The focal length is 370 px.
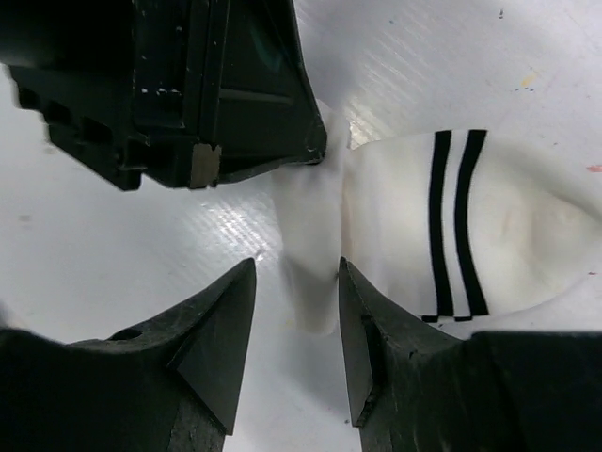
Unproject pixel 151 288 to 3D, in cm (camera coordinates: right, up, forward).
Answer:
(-7.9, -3.3, 18.6)

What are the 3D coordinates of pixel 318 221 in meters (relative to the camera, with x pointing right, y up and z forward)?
(0.005, 0.001, 0.172)

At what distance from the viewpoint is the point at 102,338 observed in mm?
191

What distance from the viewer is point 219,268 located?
0.181 m

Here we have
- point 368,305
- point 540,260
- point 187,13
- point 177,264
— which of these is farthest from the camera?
point 177,264

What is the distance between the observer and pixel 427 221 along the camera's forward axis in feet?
0.545

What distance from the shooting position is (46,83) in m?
0.085

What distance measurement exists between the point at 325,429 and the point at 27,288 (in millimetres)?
173

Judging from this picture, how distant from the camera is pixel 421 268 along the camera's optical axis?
0.167 metres

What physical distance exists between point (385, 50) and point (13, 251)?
21.8 centimetres

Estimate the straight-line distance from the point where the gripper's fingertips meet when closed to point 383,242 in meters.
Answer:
0.045

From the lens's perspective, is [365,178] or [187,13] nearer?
[187,13]

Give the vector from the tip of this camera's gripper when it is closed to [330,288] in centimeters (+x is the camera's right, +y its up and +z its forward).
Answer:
(1.5, -1.1, 2.3)

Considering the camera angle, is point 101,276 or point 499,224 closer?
point 499,224

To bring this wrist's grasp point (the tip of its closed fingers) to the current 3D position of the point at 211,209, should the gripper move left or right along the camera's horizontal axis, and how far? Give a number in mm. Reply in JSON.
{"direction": "left", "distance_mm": 42}

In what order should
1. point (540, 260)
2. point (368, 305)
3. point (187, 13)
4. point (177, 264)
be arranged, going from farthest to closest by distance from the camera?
1. point (177, 264)
2. point (540, 260)
3. point (368, 305)
4. point (187, 13)

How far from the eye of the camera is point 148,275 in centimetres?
18.6

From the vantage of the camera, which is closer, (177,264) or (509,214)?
(509,214)

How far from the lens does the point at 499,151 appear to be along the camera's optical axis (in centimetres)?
16.0

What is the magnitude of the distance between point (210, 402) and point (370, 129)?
130 mm

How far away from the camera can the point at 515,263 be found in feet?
0.530

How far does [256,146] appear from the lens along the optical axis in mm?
122

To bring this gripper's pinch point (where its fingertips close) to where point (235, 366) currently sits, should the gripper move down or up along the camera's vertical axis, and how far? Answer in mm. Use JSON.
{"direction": "down", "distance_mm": 26}

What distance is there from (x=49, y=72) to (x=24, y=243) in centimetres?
15.6

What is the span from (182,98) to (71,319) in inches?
6.94

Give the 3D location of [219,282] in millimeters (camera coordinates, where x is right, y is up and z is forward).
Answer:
(-28, -19, 118)

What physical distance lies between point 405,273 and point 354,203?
39 millimetres
